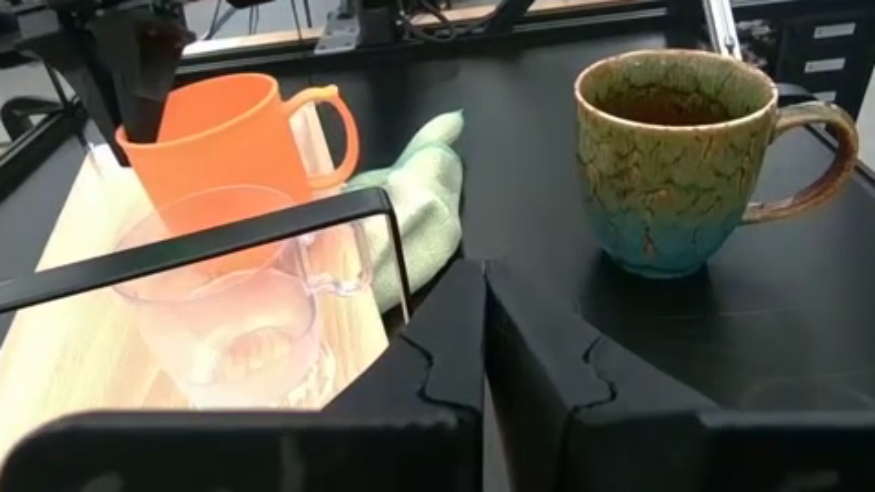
Operator: Tell me whether the wooden board at [59, 373] needs to go down or up in the image to reach the cup.
Robot: Up
Operator: The cup narrower than 0.1 meters? Return a boolean.
Robot: False
Operator: Is the cup found to the left or right of the handle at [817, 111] in this wrist-cam image?
Robot: Left
Operator: Moving the wooden board at [59, 373] toward the cup: is that a move to the left or to the right in this view?
Robot: Right
Operator: Tell me whether the handle needs to go down or up in the image to reach the wooden board at [59, 373].
Robot: Down
